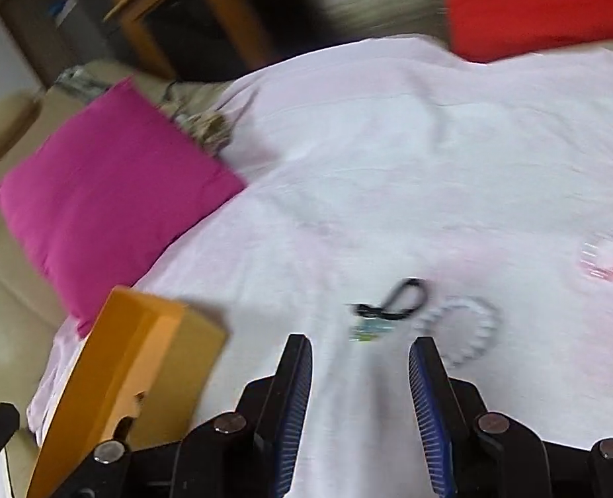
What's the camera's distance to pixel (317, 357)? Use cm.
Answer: 35.9 cm
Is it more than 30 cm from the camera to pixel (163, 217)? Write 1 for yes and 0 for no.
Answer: 1
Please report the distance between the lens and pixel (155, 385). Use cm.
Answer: 34.9 cm
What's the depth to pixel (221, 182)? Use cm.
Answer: 68.8 cm
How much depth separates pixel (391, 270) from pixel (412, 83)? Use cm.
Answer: 19.0 cm
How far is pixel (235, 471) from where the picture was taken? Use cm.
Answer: 7.2 cm
